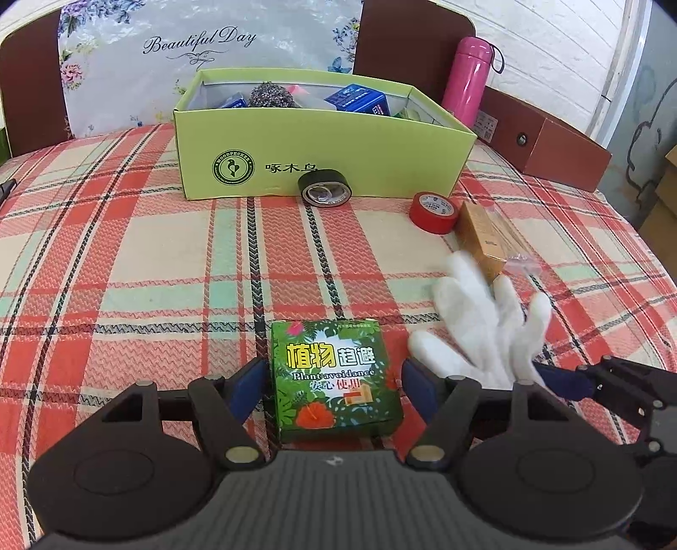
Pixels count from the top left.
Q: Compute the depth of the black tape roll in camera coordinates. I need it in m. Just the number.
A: 0.266
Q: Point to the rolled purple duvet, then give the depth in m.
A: no rolled purple duvet visible
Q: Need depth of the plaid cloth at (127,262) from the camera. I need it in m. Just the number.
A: 0.200
